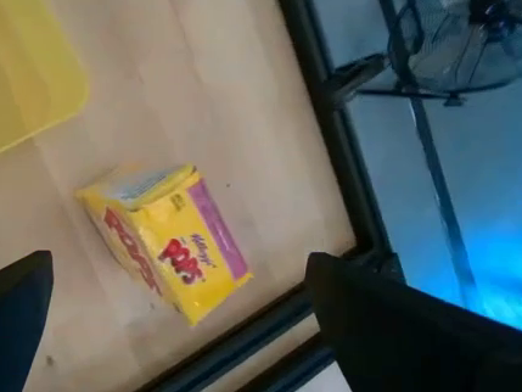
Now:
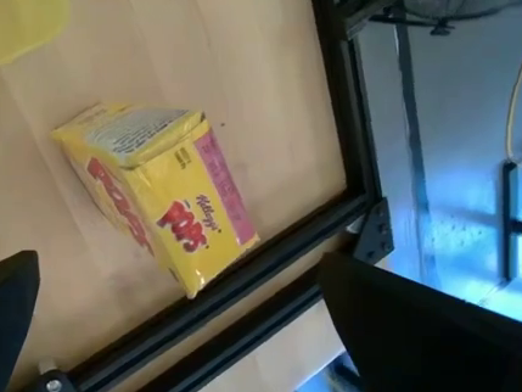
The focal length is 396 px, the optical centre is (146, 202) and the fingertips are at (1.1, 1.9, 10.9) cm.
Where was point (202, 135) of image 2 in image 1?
[194, 183]
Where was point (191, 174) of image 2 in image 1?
[186, 216]
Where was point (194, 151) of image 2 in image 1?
[187, 196]
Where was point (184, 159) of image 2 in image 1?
[178, 203]
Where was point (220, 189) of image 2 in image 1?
[212, 228]
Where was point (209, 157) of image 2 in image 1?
[201, 201]
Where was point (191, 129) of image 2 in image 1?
[185, 179]
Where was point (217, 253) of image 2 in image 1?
[214, 288]
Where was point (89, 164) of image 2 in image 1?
[105, 215]
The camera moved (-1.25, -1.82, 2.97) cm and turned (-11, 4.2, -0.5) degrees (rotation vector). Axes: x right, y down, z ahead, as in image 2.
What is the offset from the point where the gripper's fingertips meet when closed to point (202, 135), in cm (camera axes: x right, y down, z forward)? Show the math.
Same point in image 1: (194, 183)
Lens distortion: small
Without the rotation = (194, 183) rotated by (11, -4.2, 0.5) degrees = (166, 106)
Parallax in x = 166 - 202 = -36 px
Pixels from centre = 166 - 146 = 20 px
Depth = (focal length * move right - pixels from centre * move ahead) / parallax = (396 * (-1.25) - 20 * 2.97) / (-36) = (-495 - 59.4) / (-36) = -554.4 / (-36) = 15.4 cm
Right of the camera = (x - centre x) * depth / focal length = (202 - 146) * 15.4 / 396 = 2.2 cm
Down from the camera = (y - centre y) * depth / focal length = (135 - 202) * 15.4 / 396 = -2.6 cm
Offset = (right, down, depth) - fingertips = (2.2, -2.6, 15.4) - (1.1, 1.9, 10.9) = (1.1, -4.5, 4.5) cm
Between the fingers? no
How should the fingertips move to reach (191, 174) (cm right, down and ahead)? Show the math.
Same point in image 1: (186, 216)
Lens distortion: small
Without the rotation = (186, 216) rotated by (11, -4.2, 0.5) degrees = (157, 140)
Parallax in x = 157 - 191 = -34 px
Pixels from centre = 157 - 146 = 11 px
Depth = (focal length * move right - pixels from centre * move ahead) / parallax = (396 * (-1.25) - 11 * 2.97) / (-34) = (-495 - 32.67) / (-34) = -527.67 / (-34) = 15.5 cm
Right of the camera = (x - centre x) * depth / focal length = (191 - 146) * 15.5 / 396 = 1.8 cm
Down from the camera = (y - centre y) * depth / focal length = (174 - 202) * 15.5 / 396 = -1.1 cm
Offset = (right, down, depth) - fingertips = (1.8, -1.1, 15.5) - (1.1, 1.9, 10.9) = (0.7, -3.0, 4.6) cm
Between the fingers? no
